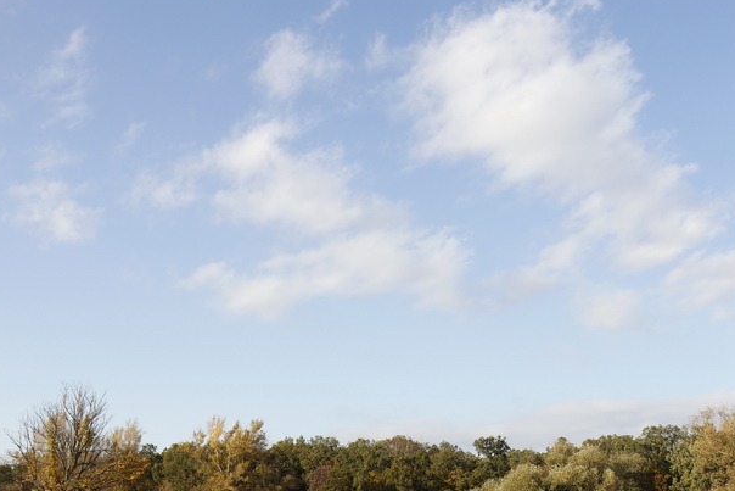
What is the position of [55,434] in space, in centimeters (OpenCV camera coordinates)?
(-2395, 1489, 5608)

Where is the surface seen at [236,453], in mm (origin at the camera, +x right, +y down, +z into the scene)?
(-11827, 19555, 64474)

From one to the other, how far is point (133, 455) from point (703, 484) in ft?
175

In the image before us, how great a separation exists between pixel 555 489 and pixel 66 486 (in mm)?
38241

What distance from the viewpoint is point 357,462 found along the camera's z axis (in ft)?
248

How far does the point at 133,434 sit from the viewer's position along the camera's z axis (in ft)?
231

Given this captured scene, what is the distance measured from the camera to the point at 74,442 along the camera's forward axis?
55.8 meters

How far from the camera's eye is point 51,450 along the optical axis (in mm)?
55496

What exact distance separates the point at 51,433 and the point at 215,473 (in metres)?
15.2

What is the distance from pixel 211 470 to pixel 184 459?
1397 centimetres

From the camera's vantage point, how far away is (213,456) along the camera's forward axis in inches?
2577

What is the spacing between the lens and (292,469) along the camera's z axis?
265 feet

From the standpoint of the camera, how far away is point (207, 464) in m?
65.7

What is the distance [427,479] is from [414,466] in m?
2.31

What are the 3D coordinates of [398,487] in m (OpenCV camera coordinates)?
(3.45, 25.15, 68.97)

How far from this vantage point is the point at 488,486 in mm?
60560

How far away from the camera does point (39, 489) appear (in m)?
55.1
